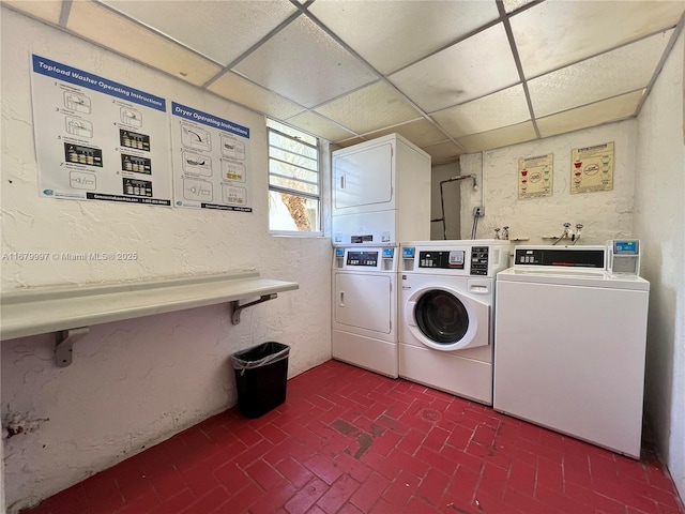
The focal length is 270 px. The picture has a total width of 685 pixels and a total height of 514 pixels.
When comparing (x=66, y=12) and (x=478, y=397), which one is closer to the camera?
(x=66, y=12)

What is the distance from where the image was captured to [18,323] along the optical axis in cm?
89

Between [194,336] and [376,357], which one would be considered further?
[376,357]

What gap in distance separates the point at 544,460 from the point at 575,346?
2.21 ft

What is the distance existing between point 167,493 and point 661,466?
2.58 metres

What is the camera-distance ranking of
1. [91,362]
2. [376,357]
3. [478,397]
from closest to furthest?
[91,362], [478,397], [376,357]

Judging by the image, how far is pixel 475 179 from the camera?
124 inches

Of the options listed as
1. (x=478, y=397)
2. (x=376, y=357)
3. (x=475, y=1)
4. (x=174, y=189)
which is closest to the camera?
(x=475, y=1)

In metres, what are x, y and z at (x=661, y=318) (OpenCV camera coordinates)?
(1.88, 0.36, 1.59)

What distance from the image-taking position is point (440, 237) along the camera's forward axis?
358 centimetres

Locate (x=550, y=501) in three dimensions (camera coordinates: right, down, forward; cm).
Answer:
(98, 115, 127)

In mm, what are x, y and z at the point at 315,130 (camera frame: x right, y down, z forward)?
(-256, -1188, 2541)

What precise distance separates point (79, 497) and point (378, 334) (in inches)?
81.2

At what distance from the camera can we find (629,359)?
59.4 inches

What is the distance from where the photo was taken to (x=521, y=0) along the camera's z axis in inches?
46.5

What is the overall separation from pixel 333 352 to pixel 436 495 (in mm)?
1663

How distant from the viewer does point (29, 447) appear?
1269mm

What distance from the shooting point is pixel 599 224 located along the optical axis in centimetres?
248

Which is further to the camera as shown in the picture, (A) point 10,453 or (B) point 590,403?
(B) point 590,403

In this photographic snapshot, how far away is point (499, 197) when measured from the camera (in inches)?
118

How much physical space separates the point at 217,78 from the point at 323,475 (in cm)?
242

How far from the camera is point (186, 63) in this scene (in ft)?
5.23

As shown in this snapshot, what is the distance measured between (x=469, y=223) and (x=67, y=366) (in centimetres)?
355
